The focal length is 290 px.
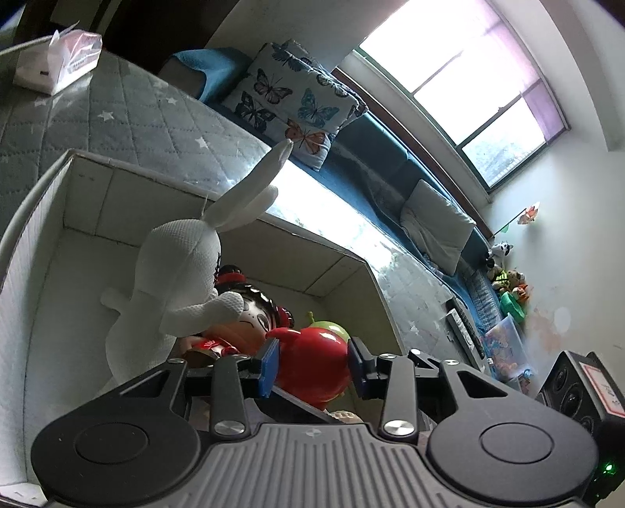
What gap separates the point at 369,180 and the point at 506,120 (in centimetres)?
183.5

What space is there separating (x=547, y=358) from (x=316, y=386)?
216.6 centimetres

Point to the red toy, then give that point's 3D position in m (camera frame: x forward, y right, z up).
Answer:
[311, 364], at (0.151, -0.002, -0.048)

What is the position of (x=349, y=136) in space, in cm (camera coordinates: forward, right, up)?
(161.0, 20.7, 83.4)

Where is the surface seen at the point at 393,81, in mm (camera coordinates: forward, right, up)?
(1971, 646, 1604)

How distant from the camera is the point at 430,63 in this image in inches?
73.72

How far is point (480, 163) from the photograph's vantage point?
2.47 metres

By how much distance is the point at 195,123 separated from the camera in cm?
35.2

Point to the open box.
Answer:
[35, 242]

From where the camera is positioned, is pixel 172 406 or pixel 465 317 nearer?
pixel 172 406

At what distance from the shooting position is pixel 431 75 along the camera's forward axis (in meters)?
1.94

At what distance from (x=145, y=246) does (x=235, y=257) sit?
106 mm

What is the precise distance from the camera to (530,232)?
2030 mm

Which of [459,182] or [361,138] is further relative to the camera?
[459,182]

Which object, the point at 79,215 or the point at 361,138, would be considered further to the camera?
the point at 361,138

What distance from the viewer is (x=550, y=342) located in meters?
1.52

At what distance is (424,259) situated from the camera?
1736 mm

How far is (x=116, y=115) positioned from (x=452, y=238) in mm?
2027

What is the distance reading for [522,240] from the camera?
208.1 centimetres
